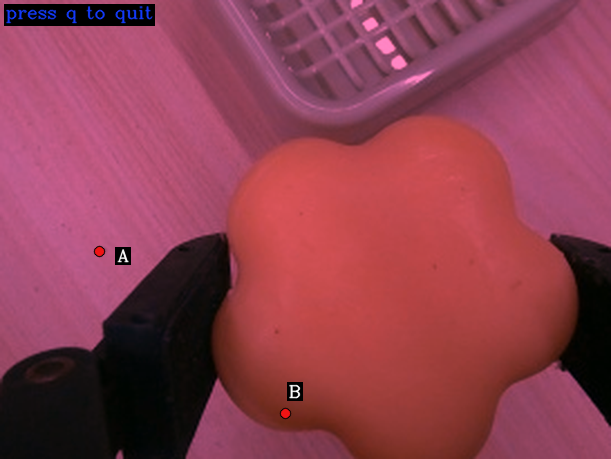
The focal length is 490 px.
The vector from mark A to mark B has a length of 11.0 centimetres.
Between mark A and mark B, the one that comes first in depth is mark B.
